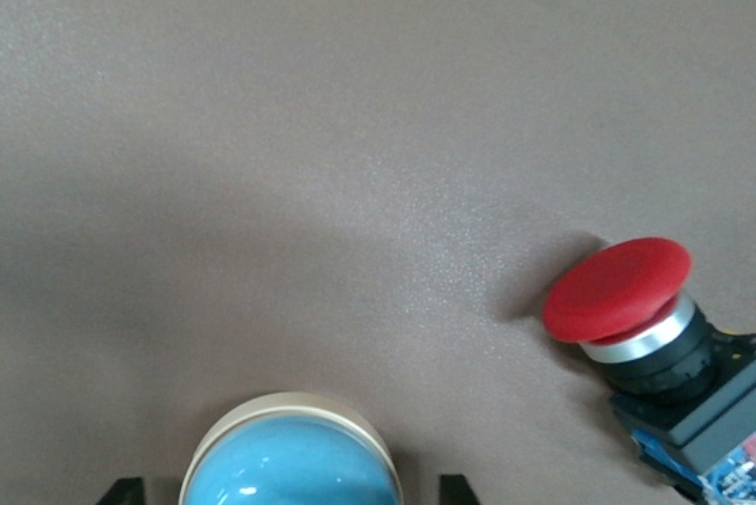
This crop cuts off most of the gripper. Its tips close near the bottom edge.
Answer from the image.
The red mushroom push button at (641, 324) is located 11.0 centimeters from the end effector's fingertips.
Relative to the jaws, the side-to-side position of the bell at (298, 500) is 0.4 centimeters right.
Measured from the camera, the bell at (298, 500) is 12.3 centimeters away.
